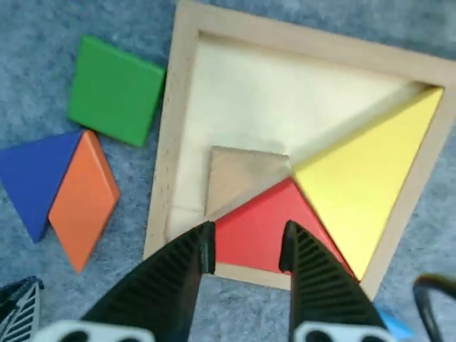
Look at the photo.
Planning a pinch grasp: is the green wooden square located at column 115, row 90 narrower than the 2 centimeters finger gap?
no
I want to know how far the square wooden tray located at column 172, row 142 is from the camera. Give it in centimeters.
around 14.1 centimeters
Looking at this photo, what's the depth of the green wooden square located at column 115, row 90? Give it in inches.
around 5.2 inches
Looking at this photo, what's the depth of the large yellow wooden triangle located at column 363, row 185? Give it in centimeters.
around 14.4 centimeters
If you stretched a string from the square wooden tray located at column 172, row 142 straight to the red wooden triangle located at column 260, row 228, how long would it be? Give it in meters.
around 0.057 meters
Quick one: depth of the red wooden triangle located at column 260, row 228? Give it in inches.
around 6.0 inches
